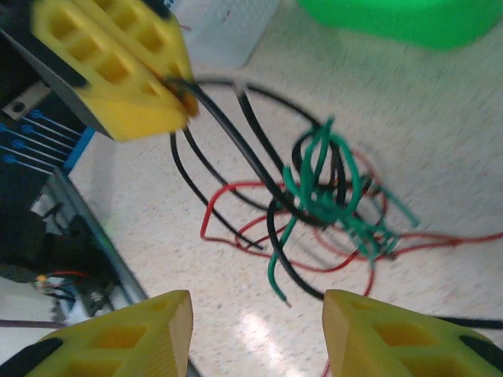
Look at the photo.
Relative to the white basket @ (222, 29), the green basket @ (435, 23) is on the right in the image.
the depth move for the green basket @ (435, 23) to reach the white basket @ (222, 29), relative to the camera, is farther
